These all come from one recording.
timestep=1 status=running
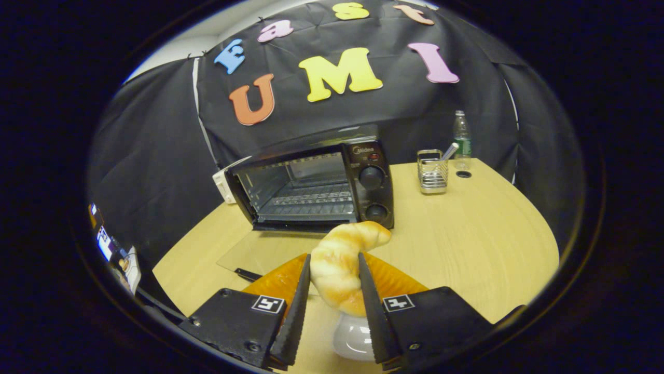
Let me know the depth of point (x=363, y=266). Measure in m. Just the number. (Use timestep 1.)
0.116
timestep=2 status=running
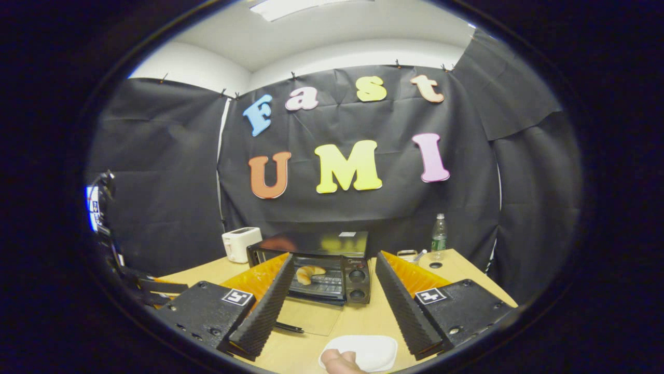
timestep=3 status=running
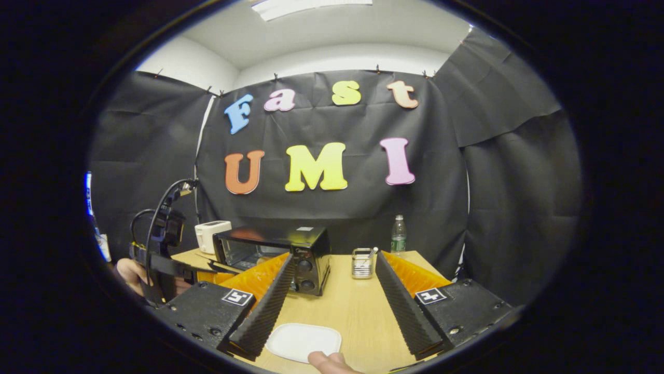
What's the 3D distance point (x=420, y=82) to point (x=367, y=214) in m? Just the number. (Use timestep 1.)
0.684
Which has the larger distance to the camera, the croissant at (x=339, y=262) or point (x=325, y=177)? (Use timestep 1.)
point (x=325, y=177)
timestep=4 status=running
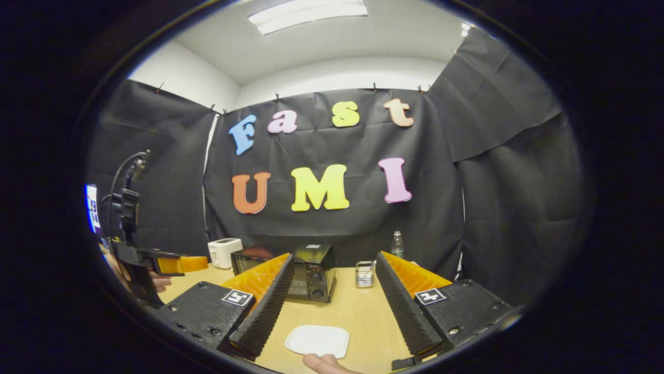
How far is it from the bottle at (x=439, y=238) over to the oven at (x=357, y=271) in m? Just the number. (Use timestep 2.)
0.391
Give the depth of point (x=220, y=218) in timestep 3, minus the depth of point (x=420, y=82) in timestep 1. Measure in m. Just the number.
0.466
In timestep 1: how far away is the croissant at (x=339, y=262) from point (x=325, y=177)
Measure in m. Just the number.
0.395
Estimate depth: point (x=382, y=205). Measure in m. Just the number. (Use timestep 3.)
0.844
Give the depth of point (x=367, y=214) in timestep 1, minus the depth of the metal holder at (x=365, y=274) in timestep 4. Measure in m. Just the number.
-0.267
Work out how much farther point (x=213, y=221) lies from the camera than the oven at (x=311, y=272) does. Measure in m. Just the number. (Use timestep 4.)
0.654
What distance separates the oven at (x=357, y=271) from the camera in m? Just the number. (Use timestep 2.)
0.338
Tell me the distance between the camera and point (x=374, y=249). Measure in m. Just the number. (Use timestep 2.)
0.799
